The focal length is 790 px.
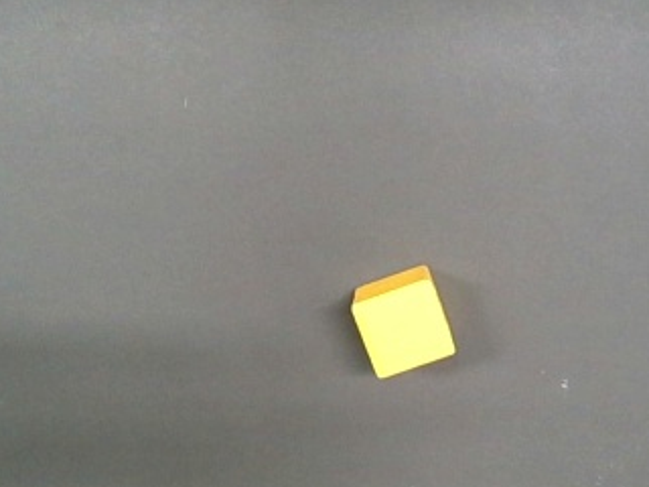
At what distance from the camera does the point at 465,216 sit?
1.652 ft

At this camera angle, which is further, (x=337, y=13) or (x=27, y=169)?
(x=27, y=169)

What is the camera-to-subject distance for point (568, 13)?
0.480 meters

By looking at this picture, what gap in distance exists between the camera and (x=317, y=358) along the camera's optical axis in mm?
526

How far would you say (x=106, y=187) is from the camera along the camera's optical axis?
521 millimetres

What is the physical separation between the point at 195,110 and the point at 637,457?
37.5 centimetres

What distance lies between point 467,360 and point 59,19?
0.340m

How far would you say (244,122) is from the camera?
1.662ft

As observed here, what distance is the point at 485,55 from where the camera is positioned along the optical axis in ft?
1.600

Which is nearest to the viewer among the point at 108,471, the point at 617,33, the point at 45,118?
the point at 617,33

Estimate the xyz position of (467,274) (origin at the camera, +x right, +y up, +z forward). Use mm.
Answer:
(94, -21, 509)

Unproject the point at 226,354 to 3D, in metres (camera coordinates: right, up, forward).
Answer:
(-0.065, -0.075, 0.531)

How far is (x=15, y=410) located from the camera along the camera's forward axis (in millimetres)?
550

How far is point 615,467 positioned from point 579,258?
150 millimetres

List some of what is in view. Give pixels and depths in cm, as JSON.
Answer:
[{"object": "block", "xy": [402, 323], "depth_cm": 46.9}]

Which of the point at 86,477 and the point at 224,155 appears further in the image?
the point at 86,477

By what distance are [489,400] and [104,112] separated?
1.032ft

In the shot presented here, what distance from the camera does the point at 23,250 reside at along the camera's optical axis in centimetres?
53.2
